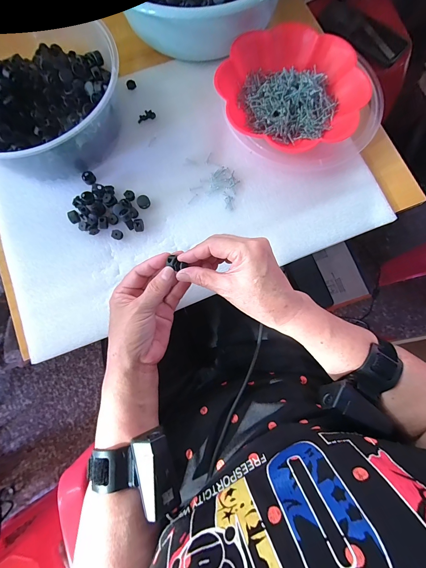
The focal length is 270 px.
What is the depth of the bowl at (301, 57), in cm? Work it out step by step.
Endpoints: (215, 87), (372, 87)
Physical size ≈ 23.1 cm
Size in the image = 372 - 215 = 157 px
Distance = focal length · physical size / size in the image = 270 · 23.1 / 157 = 39.7 cm
